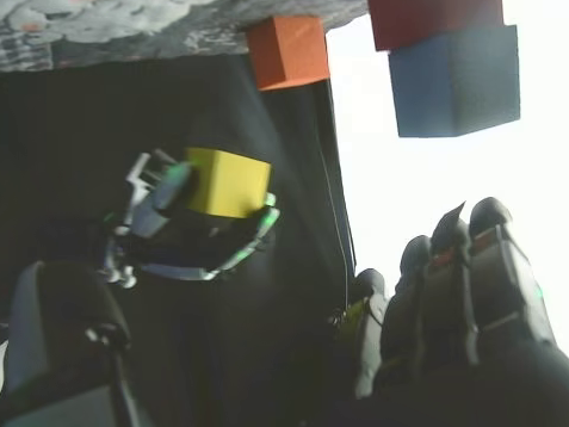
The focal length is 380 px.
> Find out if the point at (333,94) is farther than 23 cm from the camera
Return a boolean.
true
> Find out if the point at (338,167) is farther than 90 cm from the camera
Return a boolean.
false
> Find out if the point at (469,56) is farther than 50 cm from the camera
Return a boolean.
false
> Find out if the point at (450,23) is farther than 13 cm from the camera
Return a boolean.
true
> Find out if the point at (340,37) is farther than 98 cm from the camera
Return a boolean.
false
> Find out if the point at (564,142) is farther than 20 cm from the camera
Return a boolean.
true
